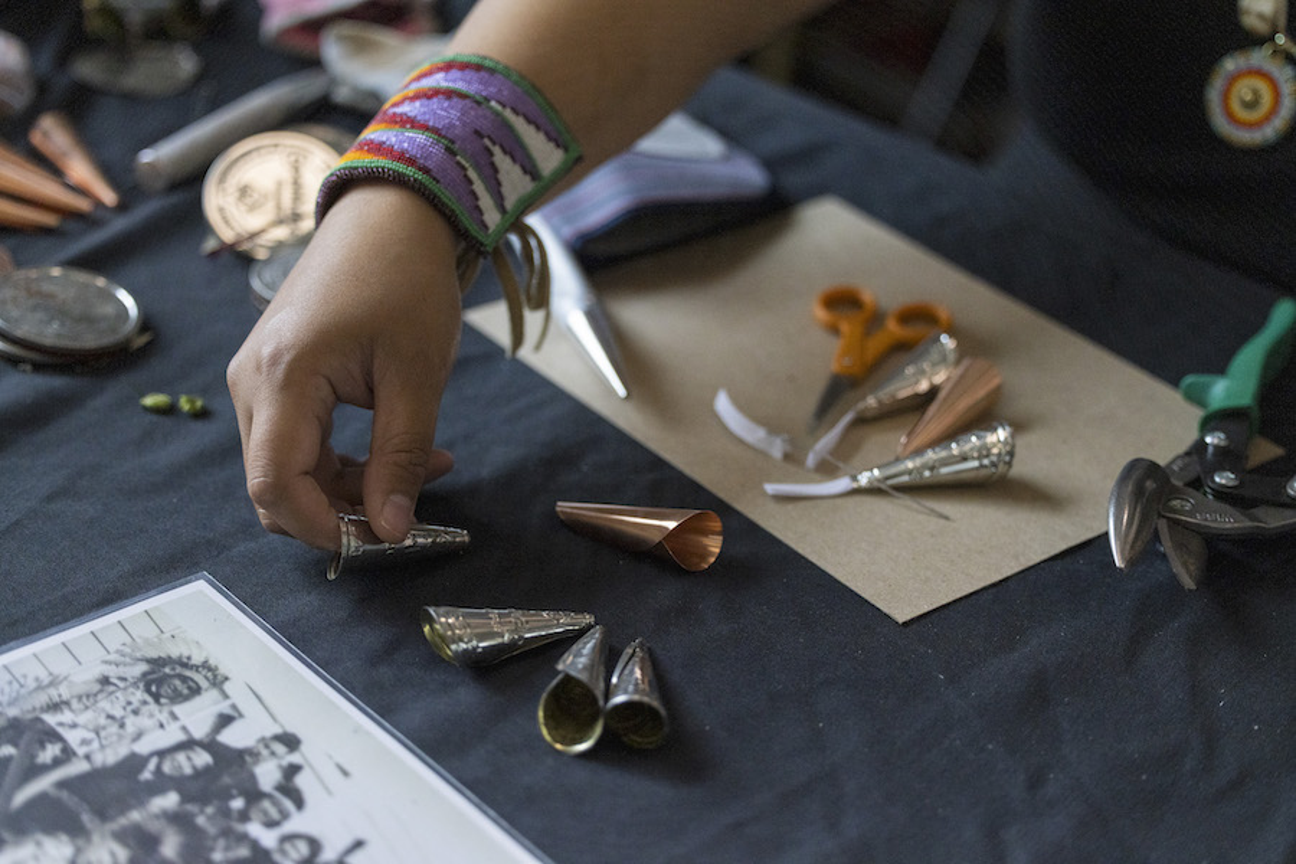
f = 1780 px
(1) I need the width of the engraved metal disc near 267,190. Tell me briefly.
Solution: Approximately 66 mm.
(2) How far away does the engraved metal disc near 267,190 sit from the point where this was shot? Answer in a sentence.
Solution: It's about 840 mm away.
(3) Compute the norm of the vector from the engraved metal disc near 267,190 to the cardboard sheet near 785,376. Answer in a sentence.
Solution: It's about 266 mm.
